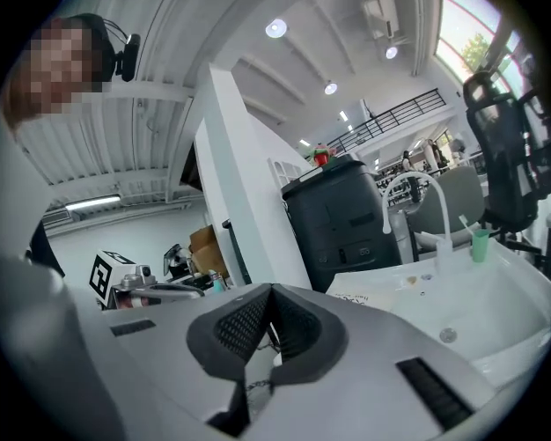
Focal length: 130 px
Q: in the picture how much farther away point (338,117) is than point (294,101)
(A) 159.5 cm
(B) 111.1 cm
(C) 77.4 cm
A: C
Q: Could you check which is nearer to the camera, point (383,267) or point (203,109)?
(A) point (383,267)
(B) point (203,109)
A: A
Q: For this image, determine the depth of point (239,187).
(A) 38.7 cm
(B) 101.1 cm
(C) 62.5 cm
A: C
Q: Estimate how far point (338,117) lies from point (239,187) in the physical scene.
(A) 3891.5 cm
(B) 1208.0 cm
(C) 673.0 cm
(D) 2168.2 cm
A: C
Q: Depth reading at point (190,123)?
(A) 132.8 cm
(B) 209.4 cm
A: A
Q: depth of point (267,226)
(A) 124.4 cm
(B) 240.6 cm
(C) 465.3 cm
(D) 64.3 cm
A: D
